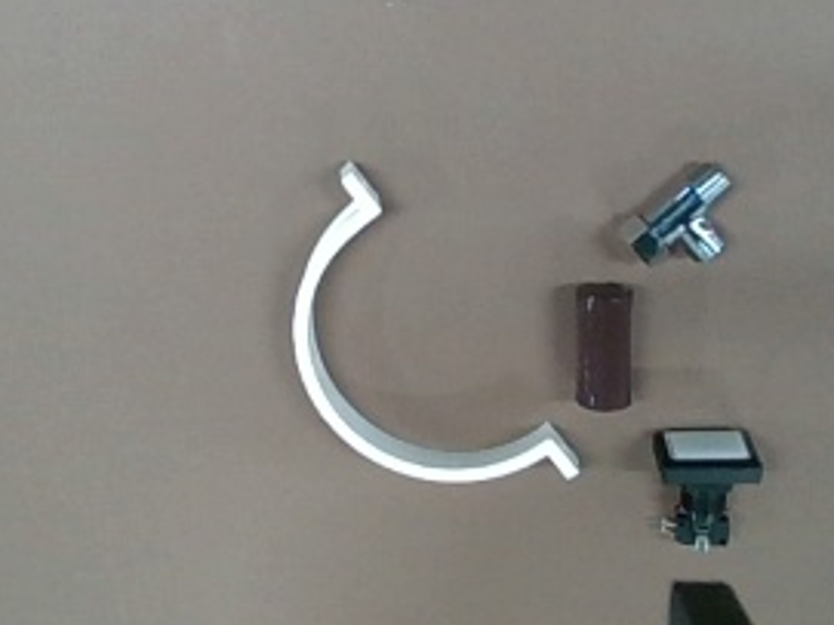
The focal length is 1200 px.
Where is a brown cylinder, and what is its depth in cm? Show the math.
Location: (604, 306)
Opposite edges: (604, 284), (604, 411)
Apparent size = 411 - 284 = 127 px
True size ≈ 6.5 cm
Depth = focal length × true size / apparent size = 1200 × 6.5 / 127 = 61.4 cm
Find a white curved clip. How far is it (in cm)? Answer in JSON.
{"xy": [543, 444], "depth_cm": 61.7}
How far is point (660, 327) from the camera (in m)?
0.624
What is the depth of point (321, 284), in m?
0.629
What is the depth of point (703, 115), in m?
0.600
